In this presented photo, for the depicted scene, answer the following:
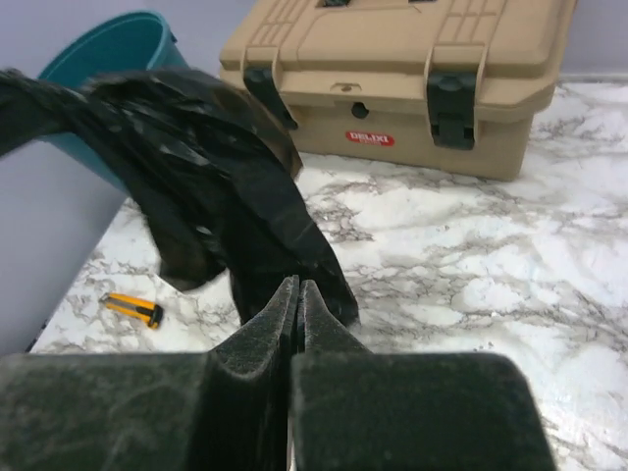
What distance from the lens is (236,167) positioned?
258mm

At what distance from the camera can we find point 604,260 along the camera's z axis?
1.489 feet

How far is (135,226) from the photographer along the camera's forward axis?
2.485ft

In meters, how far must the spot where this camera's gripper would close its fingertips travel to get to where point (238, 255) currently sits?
0.14

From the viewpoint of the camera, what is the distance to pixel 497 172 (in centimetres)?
52.4

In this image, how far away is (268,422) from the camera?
2.25 inches

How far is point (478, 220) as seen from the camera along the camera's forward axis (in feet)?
1.74

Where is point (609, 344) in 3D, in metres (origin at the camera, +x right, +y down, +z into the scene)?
(0.319, 0.116, 0.413)

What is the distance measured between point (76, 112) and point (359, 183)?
0.46 metres

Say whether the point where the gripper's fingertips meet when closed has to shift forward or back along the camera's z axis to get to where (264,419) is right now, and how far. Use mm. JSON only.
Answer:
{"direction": "back", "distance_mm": 95}

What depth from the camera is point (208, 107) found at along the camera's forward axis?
24.6cm

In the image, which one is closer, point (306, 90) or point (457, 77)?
point (457, 77)

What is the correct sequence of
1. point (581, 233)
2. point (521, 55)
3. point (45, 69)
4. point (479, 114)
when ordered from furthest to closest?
point (45, 69) > point (581, 233) > point (479, 114) > point (521, 55)

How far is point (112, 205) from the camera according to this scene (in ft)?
2.72

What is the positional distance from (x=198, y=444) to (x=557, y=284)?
520mm

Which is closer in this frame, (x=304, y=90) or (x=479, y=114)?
(x=479, y=114)

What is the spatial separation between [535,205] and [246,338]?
1.736ft

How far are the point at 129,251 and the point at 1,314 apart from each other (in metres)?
0.24

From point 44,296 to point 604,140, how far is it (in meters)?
0.99

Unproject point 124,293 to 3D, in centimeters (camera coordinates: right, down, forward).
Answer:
(-34.5, 9.9, 68.4)

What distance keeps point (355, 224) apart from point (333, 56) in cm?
24.0

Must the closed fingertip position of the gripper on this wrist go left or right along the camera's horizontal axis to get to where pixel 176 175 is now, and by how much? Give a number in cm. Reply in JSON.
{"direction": "left", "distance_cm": 8.2}

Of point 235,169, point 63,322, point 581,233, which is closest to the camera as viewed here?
point 235,169

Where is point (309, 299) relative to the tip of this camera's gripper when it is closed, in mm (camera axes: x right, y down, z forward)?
(3, 0, -29)

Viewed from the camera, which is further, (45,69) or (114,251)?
(114,251)

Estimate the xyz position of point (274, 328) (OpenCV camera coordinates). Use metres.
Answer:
(-0.011, 0.022, 0.096)

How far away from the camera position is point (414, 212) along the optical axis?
1.867ft
